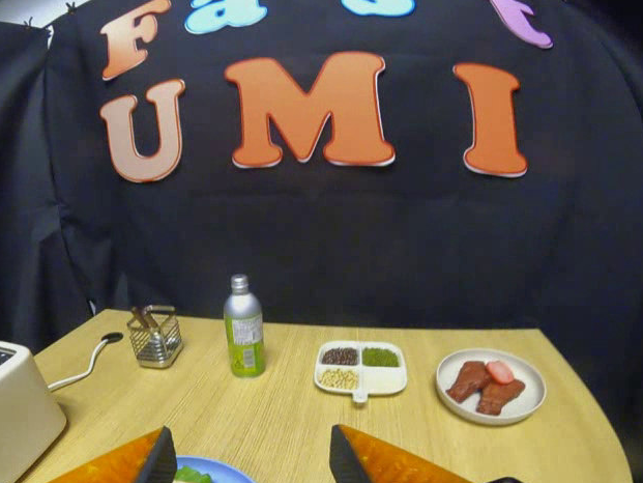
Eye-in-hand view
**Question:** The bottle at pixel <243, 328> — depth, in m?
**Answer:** 0.510

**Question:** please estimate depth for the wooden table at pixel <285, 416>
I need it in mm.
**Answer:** 434

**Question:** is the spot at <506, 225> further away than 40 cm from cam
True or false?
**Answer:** True

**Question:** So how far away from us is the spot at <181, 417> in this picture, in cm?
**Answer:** 41.3

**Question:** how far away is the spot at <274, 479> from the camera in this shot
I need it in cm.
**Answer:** 30.6

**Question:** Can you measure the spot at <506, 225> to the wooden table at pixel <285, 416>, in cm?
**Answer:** 64.1

